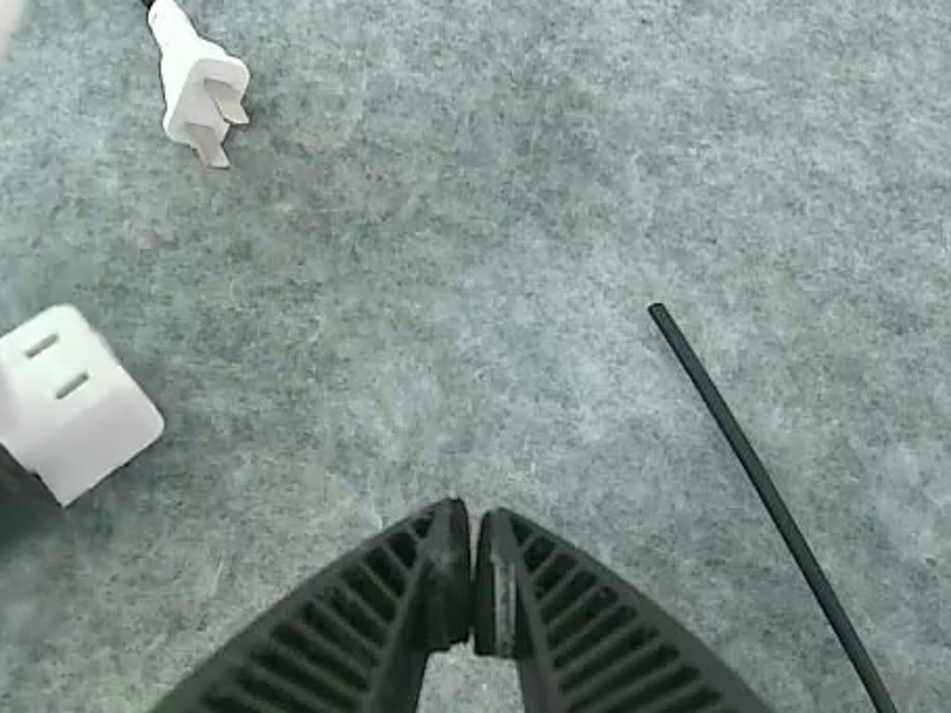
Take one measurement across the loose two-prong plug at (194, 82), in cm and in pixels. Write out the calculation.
Physical span ≈ 2.2 cm
Edge pixels: (161, 87), (250, 75)
Span in the image = sqrt((250 - 161)^2 + (87 - 75)^2) = 90 px
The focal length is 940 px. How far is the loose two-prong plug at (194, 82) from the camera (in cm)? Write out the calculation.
Depth = focal length * physical span / span in the image = 940 * 2.2 / 90 = 23.0 cm
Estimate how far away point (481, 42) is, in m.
0.261
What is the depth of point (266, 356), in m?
0.216
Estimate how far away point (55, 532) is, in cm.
19.5
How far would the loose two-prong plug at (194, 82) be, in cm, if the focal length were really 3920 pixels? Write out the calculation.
Depth = focal length * physical span / span in the image = 3920 * 2.2 / 90 = 95.8 cm
